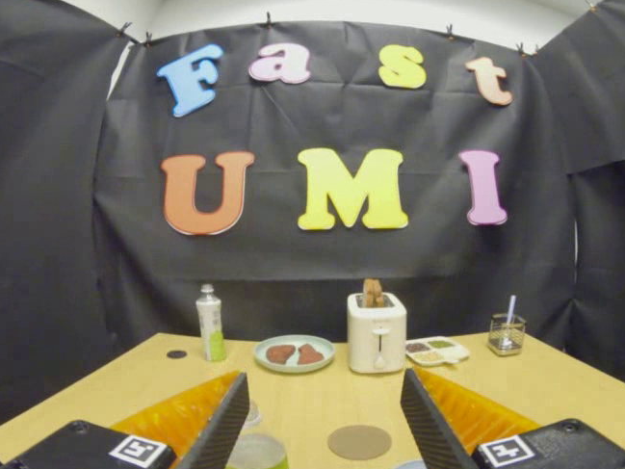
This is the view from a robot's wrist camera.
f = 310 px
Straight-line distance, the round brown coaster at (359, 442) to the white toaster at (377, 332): 0.282 meters.
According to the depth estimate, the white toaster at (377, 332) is 0.603 meters from the camera.
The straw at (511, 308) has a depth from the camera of 0.691 meters.
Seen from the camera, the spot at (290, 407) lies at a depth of 0.474 meters.
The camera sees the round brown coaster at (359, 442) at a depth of 0.358 meters.
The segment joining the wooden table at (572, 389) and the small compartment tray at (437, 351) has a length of 0.378 meters.
